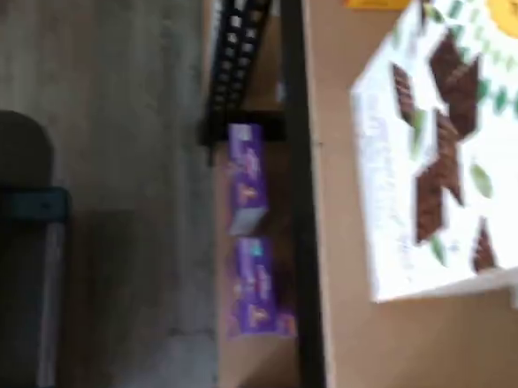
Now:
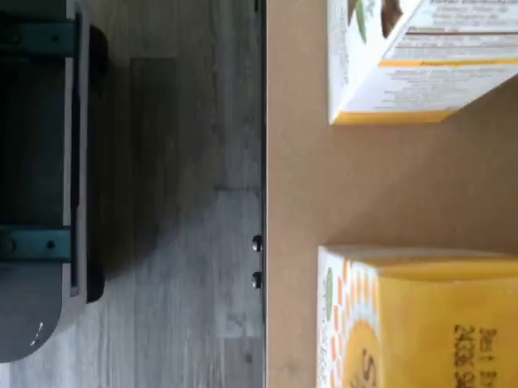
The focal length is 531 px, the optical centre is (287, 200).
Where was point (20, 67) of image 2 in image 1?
[4, 231]
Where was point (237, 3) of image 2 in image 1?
[191, 161]
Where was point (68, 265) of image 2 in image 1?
out of view
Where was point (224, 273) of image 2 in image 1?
out of view
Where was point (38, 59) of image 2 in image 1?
[24, 224]
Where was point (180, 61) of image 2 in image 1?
[137, 212]
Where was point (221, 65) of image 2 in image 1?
[176, 215]
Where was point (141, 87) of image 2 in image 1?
[98, 237]
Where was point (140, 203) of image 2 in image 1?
[91, 354]
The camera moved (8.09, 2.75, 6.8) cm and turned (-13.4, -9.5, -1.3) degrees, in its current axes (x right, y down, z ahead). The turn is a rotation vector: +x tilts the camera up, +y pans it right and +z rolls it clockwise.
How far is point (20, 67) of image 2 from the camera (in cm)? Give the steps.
In image 1: (4, 231)
Lens distortion: small
With the camera's turn undone = (4, 231) rotated by (13.4, 9.5, 1.3) degrees = (107, 103)
Parallax in x = 107 − 20 = 87 px
Pixels from centre = 107 − 287 = -180 px
Depth = (focal length × move right − pixels from centre × move ahead) / parallax = (531 × 8.09 − (-180) × 6.8) / 87 = (4295.79 − (-1224)) / 87 = 5519.79 / 87 = 63.4 cm
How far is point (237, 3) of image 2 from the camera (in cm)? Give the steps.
In image 1: (191, 161)
Lens distortion: small
With the camera's turn undone = (191, 161) rotated by (13.4, 9.5, 1.3) degrees = (281, 32)
Parallax in x = 281 − 237 = 44 px
Pixels from centre = 281 − 287 = -6 px
Depth = (focal length × move right − pixels from centre × move ahead) / parallax = (531 × 8.09 − (-6) × 6.8) / 44 = (4295.79 − (-40.8)) / 44 = 4336.59 / 44 = 98.6 cm
